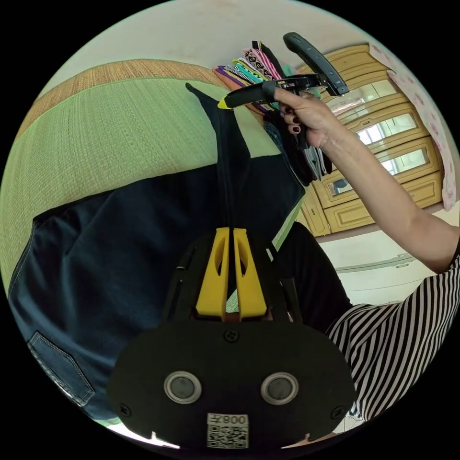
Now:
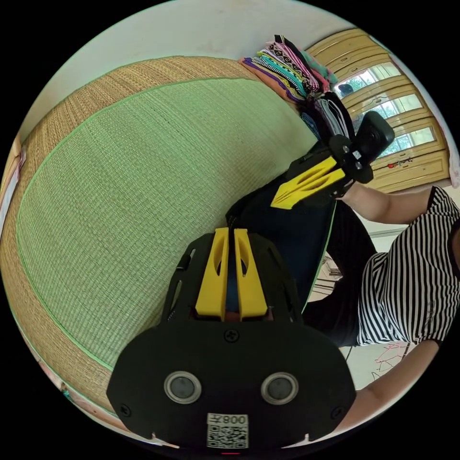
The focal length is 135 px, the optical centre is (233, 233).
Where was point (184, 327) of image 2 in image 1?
on the gripper
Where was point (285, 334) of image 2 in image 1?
on the gripper
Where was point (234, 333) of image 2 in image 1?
on the gripper
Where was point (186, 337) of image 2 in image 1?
on the gripper
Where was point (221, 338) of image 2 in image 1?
on the gripper
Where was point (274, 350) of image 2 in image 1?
on the gripper
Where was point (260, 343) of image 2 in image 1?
on the gripper
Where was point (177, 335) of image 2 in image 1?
on the gripper
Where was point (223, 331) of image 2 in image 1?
on the gripper
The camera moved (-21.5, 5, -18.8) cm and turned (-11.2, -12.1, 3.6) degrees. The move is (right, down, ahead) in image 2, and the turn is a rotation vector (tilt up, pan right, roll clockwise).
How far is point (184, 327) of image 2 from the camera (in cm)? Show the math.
Match in image 1: it moves with the camera, so can't triangulate
Estimated depth ≈ 4.9 cm
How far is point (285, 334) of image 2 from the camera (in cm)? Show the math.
Match in image 1: it moves with the camera, so can't triangulate
Estimated depth ≈ 4.6 cm
